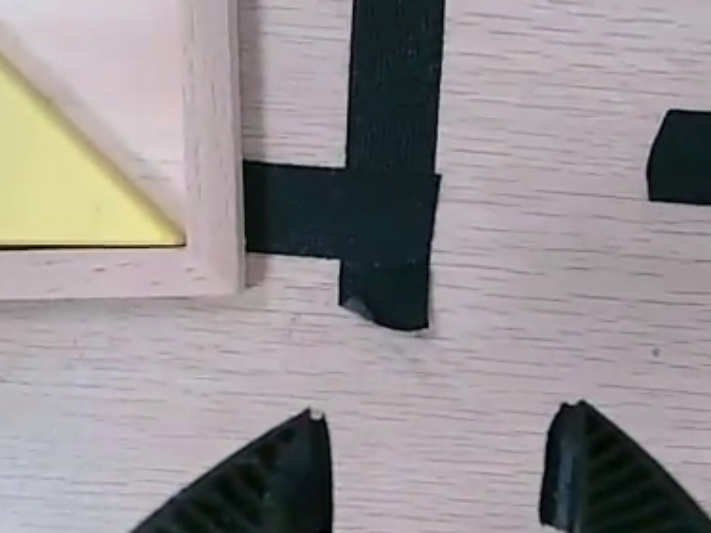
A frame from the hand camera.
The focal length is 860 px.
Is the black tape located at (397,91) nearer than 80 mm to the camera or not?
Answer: Nope.
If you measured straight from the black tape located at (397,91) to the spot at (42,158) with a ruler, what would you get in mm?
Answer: Around 71 mm, point to point.
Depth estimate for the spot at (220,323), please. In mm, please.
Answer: Roughly 183 mm from the viewpoint.
